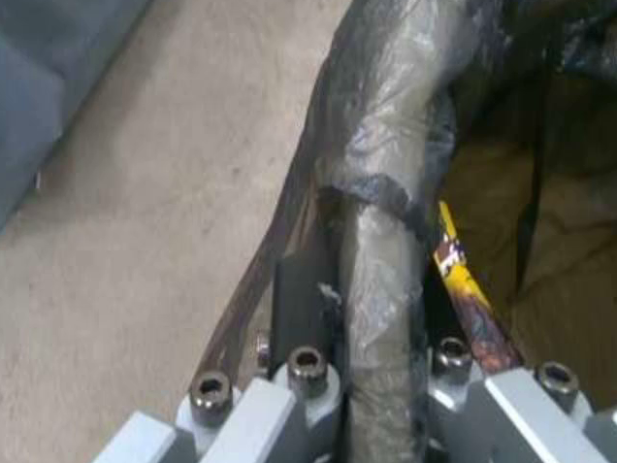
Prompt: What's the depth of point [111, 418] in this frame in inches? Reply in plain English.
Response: In this image, the depth of point [111, 418] is roughly 19.1 in.

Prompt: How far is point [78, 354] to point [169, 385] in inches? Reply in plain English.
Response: The segment joining point [78, 354] and point [169, 385] has a length of 4.3 in.

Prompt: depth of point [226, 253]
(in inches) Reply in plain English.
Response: Point [226, 253] is at a depth of 24.0 in.

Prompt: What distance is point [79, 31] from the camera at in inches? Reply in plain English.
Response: The range from the camera to point [79, 31] is 22.6 in.

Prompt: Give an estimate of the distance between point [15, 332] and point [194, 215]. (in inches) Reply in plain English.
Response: Taking depth into account, point [15, 332] and point [194, 215] are 9.3 in apart.

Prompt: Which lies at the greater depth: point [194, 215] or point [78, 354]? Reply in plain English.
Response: In terms of distance to the camera, between point [194, 215] and point [78, 354] the larger belongs to point [194, 215].

